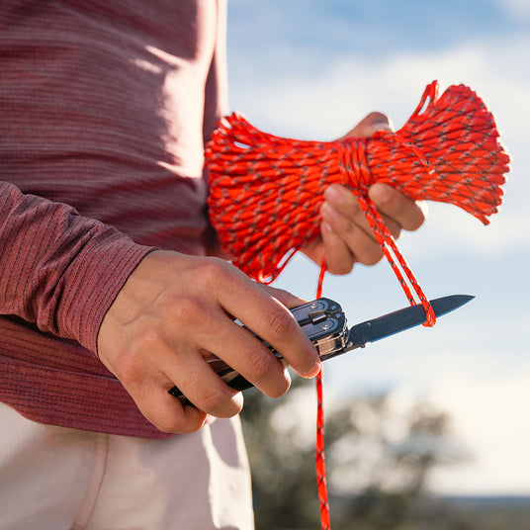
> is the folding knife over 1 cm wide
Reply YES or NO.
YES
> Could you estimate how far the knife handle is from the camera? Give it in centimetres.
Judging by eye, the knife handle is 56.5 cm from the camera.
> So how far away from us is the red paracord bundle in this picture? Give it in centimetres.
Seen from the camera, the red paracord bundle lies at a depth of 72.7 cm.
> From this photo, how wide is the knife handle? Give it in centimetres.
The knife handle is approximately 3.0 cm in width.
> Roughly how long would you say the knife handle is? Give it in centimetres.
Measured end to end, the knife handle is approximately 10.0 cm.
